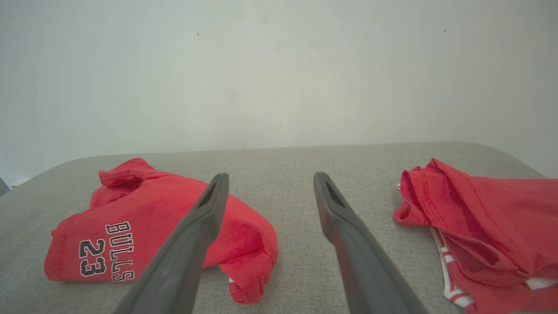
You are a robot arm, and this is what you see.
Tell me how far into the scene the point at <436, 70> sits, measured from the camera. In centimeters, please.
Looks like 47.4 centimeters.
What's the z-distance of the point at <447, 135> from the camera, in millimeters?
I'd estimate 536 millimeters.
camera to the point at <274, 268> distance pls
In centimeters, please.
20.6 centimeters.
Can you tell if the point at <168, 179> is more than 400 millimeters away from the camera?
nope
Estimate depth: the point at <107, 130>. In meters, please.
0.668 meters or so.
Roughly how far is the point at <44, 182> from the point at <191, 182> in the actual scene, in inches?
16.3 inches or so.
